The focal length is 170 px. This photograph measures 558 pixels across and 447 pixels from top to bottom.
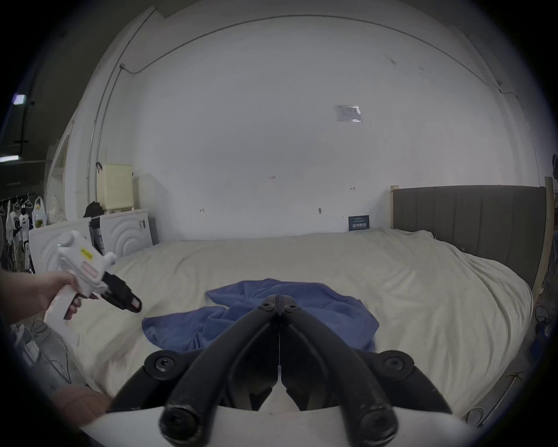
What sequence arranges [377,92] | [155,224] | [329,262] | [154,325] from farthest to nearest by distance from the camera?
[155,224] → [377,92] → [329,262] → [154,325]

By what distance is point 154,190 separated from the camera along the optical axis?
135.2cm

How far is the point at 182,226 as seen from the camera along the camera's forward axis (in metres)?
1.364

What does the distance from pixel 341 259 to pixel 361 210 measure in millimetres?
694

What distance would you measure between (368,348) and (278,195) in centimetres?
111.4

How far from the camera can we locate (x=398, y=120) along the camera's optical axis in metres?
1.013

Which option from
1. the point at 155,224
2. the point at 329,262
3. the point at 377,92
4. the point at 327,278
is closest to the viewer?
the point at 327,278

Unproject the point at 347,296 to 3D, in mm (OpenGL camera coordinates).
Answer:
(185, -195, -393)

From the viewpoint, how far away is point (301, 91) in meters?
1.067

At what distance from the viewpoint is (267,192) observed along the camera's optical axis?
48.45 inches

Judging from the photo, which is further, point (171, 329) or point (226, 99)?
point (226, 99)

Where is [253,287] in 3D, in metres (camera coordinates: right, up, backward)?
(-0.082, -0.202, -0.499)

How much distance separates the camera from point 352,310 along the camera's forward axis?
32.7cm

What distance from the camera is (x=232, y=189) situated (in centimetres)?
125.5

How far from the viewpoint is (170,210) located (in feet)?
4.457

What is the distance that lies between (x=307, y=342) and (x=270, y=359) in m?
0.034

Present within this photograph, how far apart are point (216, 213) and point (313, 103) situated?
1.201 metres

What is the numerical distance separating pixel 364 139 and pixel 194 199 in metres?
1.494

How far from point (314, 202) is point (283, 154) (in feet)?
1.405

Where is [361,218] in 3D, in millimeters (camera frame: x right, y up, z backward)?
(644, 44, -1185)

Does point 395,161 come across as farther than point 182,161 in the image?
No

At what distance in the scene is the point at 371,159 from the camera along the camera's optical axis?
43.60 inches

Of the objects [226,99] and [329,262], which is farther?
[226,99]
